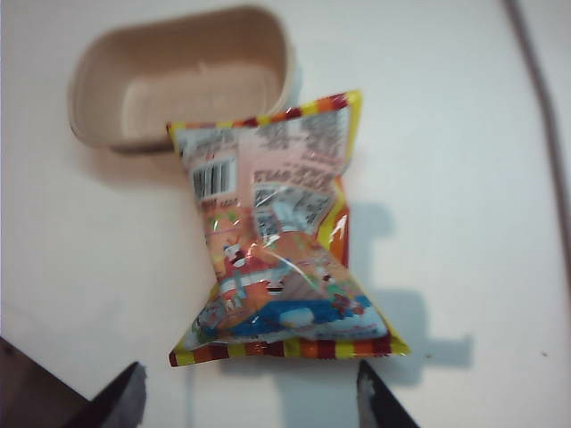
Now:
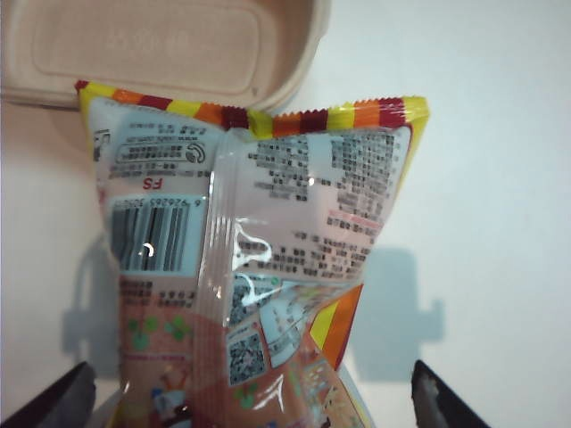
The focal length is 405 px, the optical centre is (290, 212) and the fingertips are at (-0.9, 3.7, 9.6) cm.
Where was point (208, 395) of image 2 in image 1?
[250, 242]
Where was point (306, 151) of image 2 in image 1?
[284, 127]
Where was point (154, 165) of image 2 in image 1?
[209, 149]
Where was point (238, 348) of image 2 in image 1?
[261, 218]
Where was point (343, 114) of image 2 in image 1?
[309, 108]
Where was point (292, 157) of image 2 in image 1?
[277, 131]
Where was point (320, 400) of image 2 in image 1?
[323, 266]
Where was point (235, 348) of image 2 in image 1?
[260, 218]
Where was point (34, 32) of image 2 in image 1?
[135, 113]
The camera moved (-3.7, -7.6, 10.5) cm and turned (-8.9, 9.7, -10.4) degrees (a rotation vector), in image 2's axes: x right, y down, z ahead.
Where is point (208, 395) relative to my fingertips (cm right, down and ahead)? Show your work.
Same point in image 1: (250, 242)
Lens distortion: small
With the camera's turn undone = (250, 242) rotated by (8.9, -9.7, 10.4) degrees = (180, 165)
Disparity in y = 165 - 395 = -230 px
Pixels from centre = 165 - 212 = -47 px
Depth = (focal length * move down - pixels from centre * move ahead) / disparity = (405 * (-7.6) - (-47) * 10.5) / (-230) = (-3078 - (-493.5)) / (-230) = -2584.5 / (-230) = 11.2 cm
Right of the camera = (x - centre x) * depth / focal length = (208 - 290) * 11.2 / 405 = -2.3 cm
Down from the camera = (y - centre y) * depth / focal length = (395 - 212) * 11.2 / 405 = 5.1 cm
From the fingertips = (right, down, depth) - fingertips = (-2.3, 5.1, 11.2) - (-0.9, 3.7, 9.6) = (-1.4, 1.4, 1.6) cm
Between the fingers? no
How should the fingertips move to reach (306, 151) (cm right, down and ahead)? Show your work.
Same point in image 1: (284, 127)
Lens distortion: small
With the camera's turn undone = (284, 127) rotated by (8.9, -9.7, 10.4) degrees = (235, 51)
Disparity in y = 51 - 151 = -100 px
Pixels from centre = 51 - 212 = -161 px
Depth = (focal length * move down - pixels from centre * move ahead) / disparity = (405 * (-7.6) - (-161) * 10.5) / (-100) = (-3078 - (-1690.5)) / (-100) = -1387.5 / (-100) = 13.9 cm
Right of the camera = (x - centre x) * depth / focal length = (306 - 290) * 13.9 / 405 = 0.5 cm
Down from the camera = (y - centre y) * depth / focal length = (151 - 212) * 13.9 / 405 = -2.1 cm
From the fingertips = (right, down, depth) - fingertips = (0.5, -2.1, 13.9) - (-0.9, 3.7, 9.6) = (1.4, -5.8, 4.3) cm
Between the fingers? no
